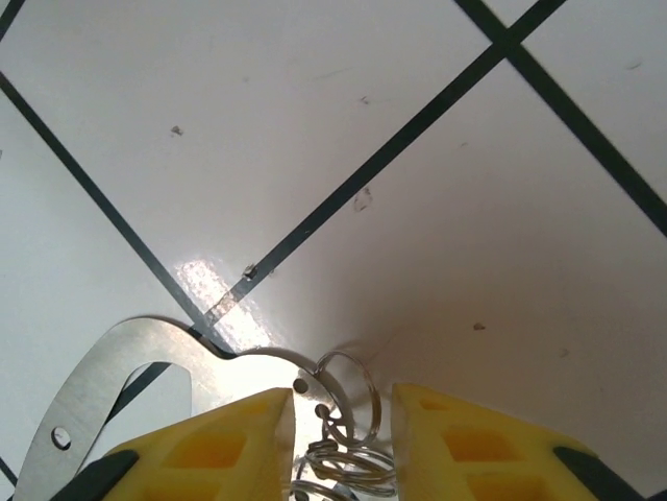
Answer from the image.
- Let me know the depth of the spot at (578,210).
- Roughly 8.7 centimetres.
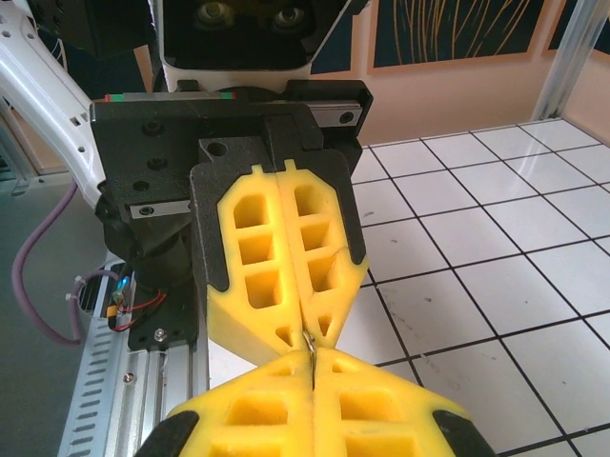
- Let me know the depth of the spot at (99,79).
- Roughly 59.2 centimetres.
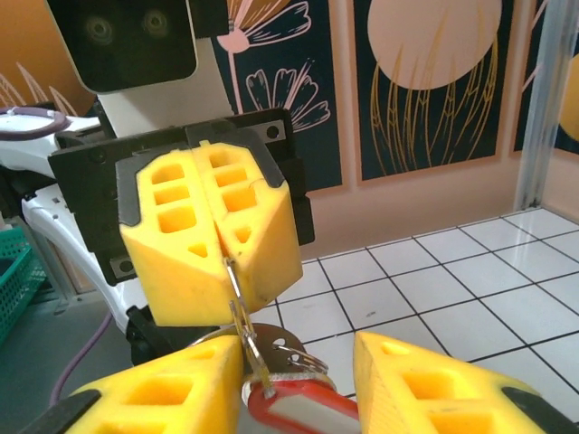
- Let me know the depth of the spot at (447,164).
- Roughly 76.5 centimetres.
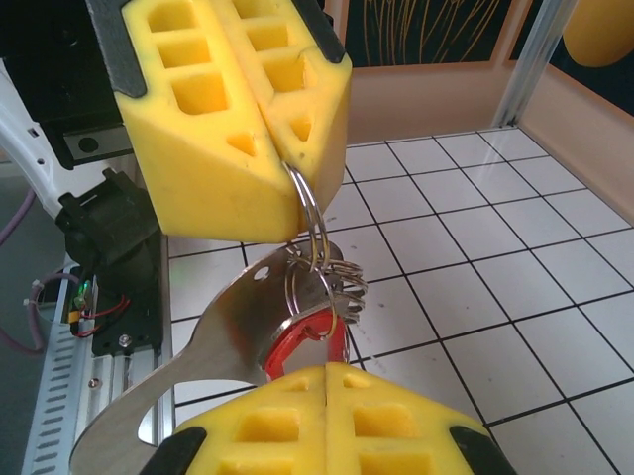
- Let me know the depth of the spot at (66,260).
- Roughly 50.3 centimetres.
